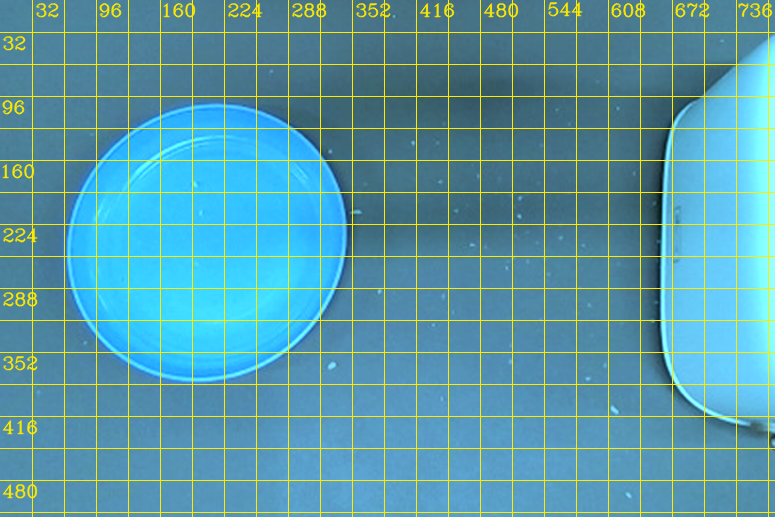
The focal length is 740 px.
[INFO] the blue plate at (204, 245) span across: 20 cm
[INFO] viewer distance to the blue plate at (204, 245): 54 cm
